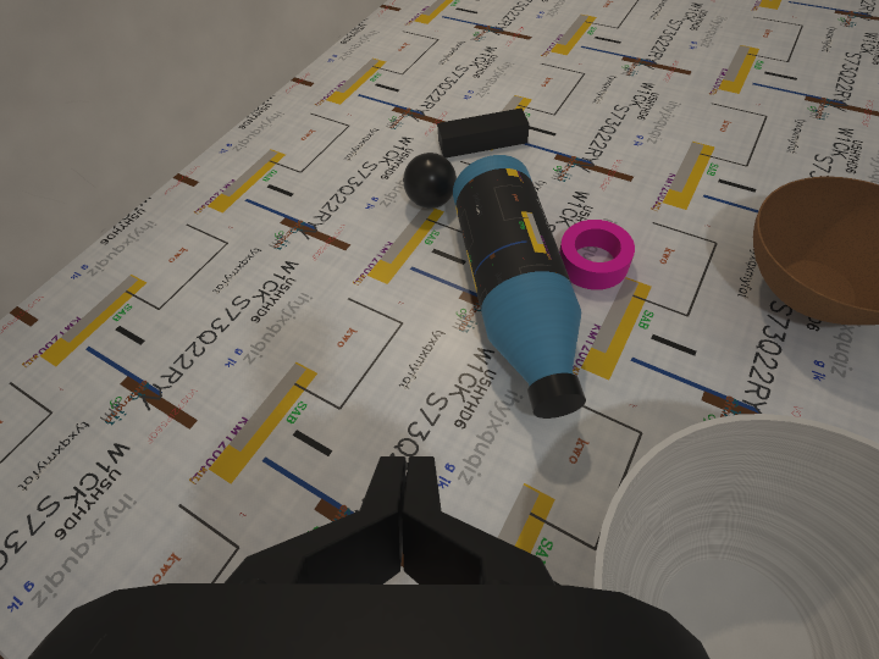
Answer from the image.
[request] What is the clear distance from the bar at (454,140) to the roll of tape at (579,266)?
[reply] 12.2 cm
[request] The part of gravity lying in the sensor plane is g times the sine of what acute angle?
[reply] 34 degrees
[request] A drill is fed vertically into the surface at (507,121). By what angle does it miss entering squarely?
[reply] 2 degrees
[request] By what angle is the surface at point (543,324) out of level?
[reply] 24 degrees
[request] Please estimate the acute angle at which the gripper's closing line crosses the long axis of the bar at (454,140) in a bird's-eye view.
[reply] 11 degrees
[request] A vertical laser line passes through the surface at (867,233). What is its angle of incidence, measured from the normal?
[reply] 56 degrees
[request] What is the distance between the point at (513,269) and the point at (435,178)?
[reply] 12.3 cm
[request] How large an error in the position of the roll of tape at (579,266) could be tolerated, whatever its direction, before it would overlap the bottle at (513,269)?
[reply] 1.0 cm
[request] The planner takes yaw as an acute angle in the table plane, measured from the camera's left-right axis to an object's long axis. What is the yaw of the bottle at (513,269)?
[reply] 81 degrees
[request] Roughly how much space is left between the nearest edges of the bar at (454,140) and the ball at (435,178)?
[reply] 3.4 cm
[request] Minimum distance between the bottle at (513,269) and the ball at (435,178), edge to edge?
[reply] 1.1 cm
